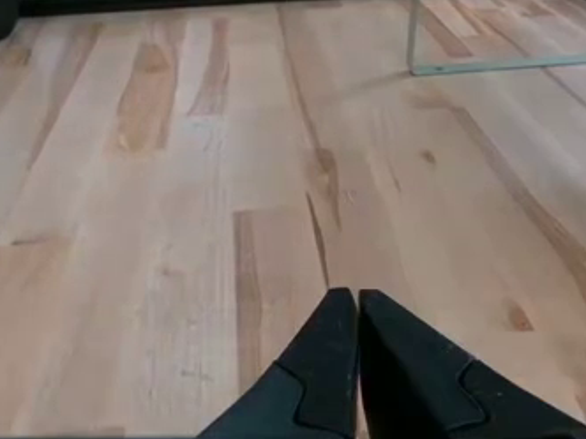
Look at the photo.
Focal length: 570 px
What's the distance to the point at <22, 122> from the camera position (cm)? 44 centimeters
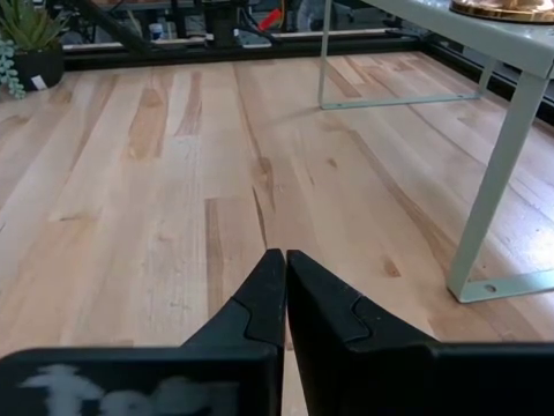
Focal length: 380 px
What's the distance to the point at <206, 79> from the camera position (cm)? 59 centimeters
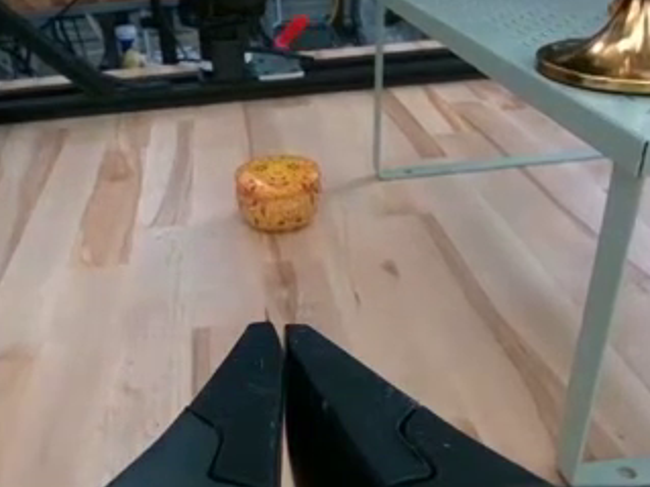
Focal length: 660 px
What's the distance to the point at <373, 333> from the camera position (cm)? 38 centimeters
